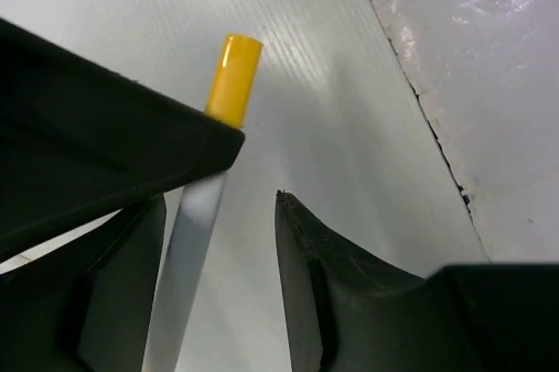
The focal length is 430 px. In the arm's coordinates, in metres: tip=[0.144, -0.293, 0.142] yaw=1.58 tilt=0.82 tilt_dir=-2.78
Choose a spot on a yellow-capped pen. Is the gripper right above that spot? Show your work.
Yellow-capped pen: pixel (185, 254)
Going straight down, the gripper lands at: (216, 201)
Gap right in the picture: about -0.002 m
Gap up in the picture: about -0.012 m
Picture right, in the arm's axes = (cos(yaw), sin(yaw)) = (cos(1.58), sin(1.58)) = (-0.009, 1.000)
Picture up, in the arm's axes = (-sin(yaw), cos(yaw)) = (-1.000, -0.009)
Move = gap right * picture right + gap up * picture up = -0.002 * (-0.009, 1.000) + (-0.012) * (-1.000, -0.009) = (0.012, -0.002) m
New position = tip + move = (0.144, -0.293) + (0.012, -0.002) = (0.156, -0.295) m
Length of the move = sqrt(0.012^2 + (-0.002)^2) = 0.012 m
Lined up (within 0.02 m)? 0.012 < 0.02, so yes
